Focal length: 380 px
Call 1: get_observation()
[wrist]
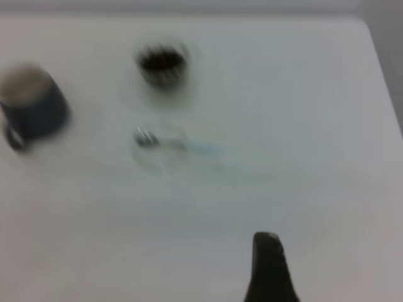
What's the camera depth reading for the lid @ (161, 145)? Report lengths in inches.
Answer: 23.3
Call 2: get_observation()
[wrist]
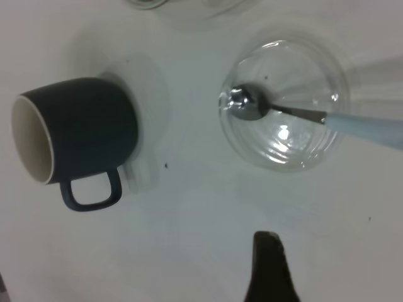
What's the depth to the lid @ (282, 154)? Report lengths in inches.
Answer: 10.4
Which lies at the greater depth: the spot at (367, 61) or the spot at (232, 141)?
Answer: spot at (232, 141)
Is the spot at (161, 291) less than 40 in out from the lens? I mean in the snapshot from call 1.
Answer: yes
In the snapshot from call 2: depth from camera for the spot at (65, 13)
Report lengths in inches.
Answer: 15.8
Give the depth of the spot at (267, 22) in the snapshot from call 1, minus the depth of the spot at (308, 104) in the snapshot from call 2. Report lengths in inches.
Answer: 19.8
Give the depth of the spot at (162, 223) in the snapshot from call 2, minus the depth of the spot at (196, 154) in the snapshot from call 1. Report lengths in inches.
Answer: -8.0
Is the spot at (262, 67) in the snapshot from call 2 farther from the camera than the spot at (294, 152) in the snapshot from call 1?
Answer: no
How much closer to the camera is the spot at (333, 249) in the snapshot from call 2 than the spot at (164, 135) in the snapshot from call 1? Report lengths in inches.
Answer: 13.6
